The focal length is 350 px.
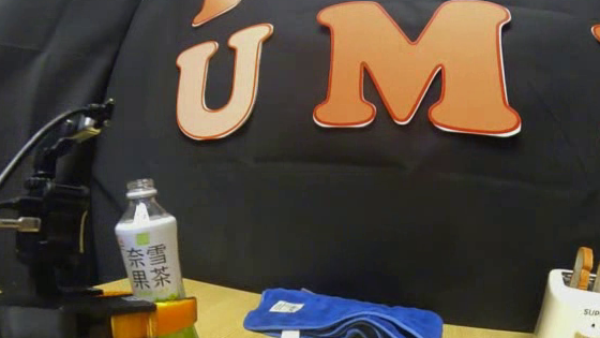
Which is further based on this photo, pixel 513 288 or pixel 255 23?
pixel 255 23

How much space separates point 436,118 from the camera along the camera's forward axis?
0.513m

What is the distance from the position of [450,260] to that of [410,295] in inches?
4.00

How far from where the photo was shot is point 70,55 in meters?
0.856

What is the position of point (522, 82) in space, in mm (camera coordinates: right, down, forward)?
(336, -183, 444)

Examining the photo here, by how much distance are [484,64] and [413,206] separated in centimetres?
29.9

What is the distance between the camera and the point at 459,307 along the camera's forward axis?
0.485 m

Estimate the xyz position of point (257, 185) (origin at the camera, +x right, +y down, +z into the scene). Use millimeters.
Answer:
(-82, 34, 668)

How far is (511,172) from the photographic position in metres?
0.451

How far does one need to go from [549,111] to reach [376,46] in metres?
0.312

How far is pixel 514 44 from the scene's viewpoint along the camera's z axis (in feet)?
1.484

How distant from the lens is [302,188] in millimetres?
628

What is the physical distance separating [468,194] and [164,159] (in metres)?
0.671

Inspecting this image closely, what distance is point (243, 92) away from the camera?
69.9 cm

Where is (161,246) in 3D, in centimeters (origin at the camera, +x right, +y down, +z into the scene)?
(-12.3, 7.0, 27.6)

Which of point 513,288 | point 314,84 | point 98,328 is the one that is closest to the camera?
point 98,328

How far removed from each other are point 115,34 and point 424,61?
3.305 feet

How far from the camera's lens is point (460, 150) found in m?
0.494

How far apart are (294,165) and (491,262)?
39.3cm

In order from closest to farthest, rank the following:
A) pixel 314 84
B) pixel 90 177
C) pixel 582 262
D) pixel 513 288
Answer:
pixel 582 262 → pixel 513 288 → pixel 314 84 → pixel 90 177

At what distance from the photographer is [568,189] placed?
1.313 ft

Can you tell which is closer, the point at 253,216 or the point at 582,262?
the point at 582,262
